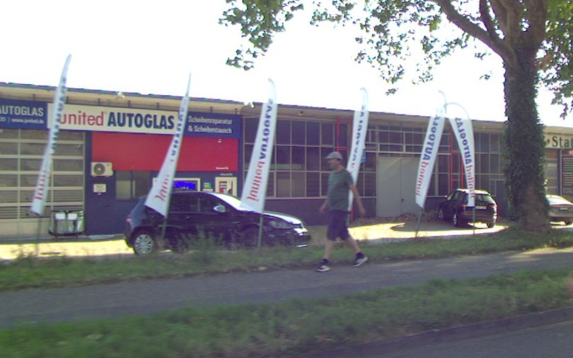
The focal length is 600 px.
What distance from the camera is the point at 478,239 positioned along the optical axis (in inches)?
462

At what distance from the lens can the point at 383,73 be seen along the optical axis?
18.1 meters

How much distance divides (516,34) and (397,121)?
16881 millimetres

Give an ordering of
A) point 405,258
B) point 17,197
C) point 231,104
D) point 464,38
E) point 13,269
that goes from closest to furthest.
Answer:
1. point 13,269
2. point 405,258
3. point 464,38
4. point 17,197
5. point 231,104

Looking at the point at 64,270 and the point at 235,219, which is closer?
the point at 64,270

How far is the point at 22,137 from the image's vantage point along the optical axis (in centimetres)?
2688

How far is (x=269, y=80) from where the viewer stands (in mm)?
11802

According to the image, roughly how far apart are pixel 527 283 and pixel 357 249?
3.11m

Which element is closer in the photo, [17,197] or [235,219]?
[235,219]

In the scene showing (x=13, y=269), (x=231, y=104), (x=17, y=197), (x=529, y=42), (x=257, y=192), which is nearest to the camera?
(x=13, y=269)

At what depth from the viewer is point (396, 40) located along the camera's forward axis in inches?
737

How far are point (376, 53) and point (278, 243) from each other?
8415mm

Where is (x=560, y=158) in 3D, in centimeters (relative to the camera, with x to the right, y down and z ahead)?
(1715, -125, 3688)

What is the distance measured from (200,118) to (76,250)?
15.9m

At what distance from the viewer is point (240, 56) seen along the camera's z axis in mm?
12508

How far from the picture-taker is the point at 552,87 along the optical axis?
2261 cm

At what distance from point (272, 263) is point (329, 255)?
1220 millimetres

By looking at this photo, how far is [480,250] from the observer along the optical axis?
34.7 feet

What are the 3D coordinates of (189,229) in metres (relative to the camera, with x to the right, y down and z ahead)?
(-1.59, 0.79, 9.91)

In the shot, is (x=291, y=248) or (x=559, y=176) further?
(x=559, y=176)

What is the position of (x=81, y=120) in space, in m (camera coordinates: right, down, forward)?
(-7.76, -2.12, 22.83)

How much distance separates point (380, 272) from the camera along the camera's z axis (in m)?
8.31

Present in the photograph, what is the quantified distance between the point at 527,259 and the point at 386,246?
2402 millimetres
